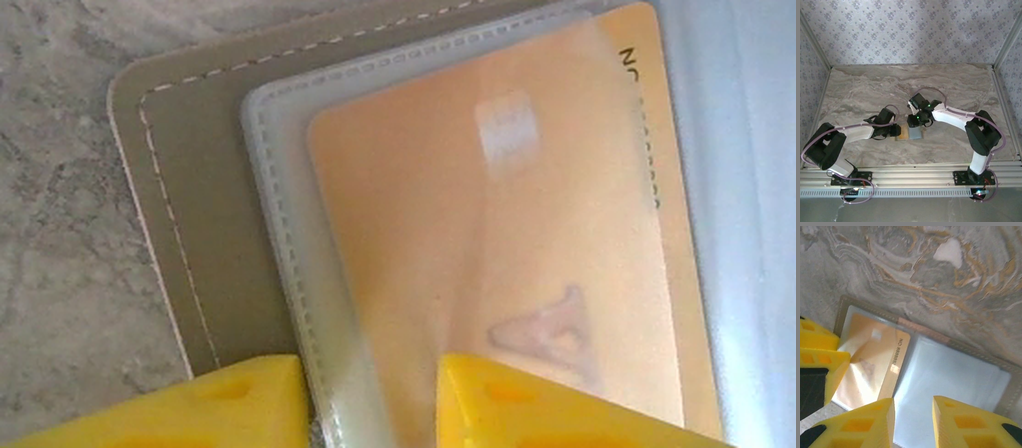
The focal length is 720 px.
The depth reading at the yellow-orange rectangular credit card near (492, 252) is 10 cm.
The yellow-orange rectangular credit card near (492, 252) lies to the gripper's right.
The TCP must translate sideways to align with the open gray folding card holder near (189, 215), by 2 cm left.
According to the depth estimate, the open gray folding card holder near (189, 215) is 9 cm from the camera.
